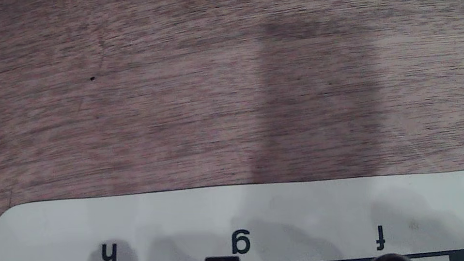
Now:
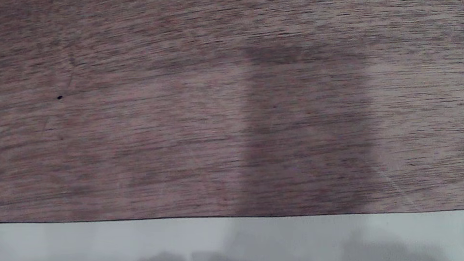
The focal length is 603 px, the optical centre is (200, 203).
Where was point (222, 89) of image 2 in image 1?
[248, 64]
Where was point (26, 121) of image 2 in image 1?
[61, 103]
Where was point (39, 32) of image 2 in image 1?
[67, 18]
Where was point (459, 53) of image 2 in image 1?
out of view
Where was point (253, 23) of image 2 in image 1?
[272, 1]
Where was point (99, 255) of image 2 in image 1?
[142, 225]
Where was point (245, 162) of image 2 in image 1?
[274, 131]
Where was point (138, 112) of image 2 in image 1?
[170, 89]
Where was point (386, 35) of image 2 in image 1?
[399, 8]
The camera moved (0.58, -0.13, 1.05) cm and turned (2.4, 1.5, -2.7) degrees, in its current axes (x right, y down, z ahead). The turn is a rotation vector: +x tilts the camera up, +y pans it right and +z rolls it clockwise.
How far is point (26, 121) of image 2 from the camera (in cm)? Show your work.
Match in image 1: (61, 103)
Lens distortion: too large to triangulate
Estimated depth ≈ 18.4 cm
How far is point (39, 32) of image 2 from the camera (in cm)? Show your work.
Match in image 1: (67, 18)
Lens distortion: too large to triangulate
Estimated depth ≈ 19.9 cm
